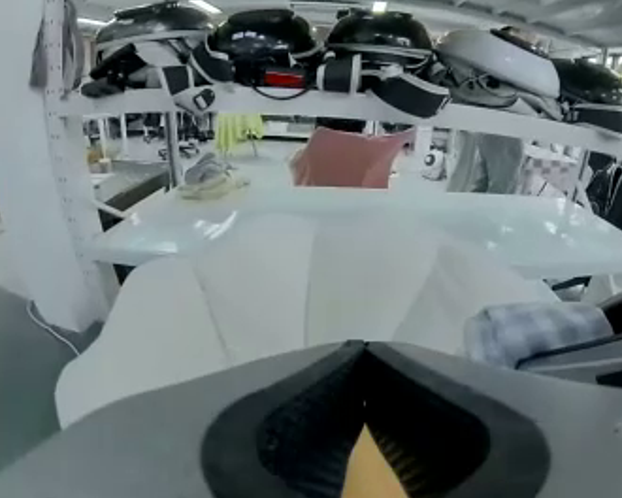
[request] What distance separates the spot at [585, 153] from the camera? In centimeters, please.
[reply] 90.8 centimeters
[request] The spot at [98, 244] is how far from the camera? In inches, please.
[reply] 31.5 inches
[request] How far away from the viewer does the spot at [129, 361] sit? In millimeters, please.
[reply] 465 millimeters
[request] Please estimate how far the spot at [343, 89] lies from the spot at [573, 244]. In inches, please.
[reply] 34.8 inches
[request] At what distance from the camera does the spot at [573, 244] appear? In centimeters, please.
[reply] 69.8 centimeters
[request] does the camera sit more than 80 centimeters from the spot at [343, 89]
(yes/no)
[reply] no
